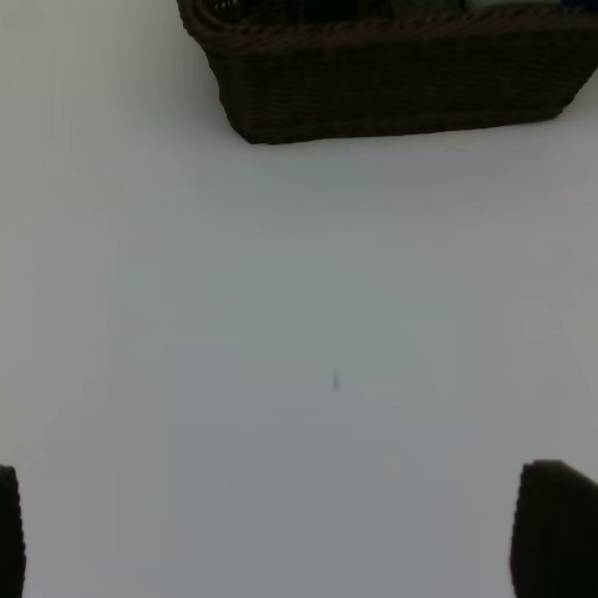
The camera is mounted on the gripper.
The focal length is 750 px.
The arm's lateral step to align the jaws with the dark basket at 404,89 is 98 millimeters to the right.
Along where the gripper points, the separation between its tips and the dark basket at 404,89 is 395 millimeters.
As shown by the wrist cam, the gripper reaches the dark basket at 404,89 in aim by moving up.
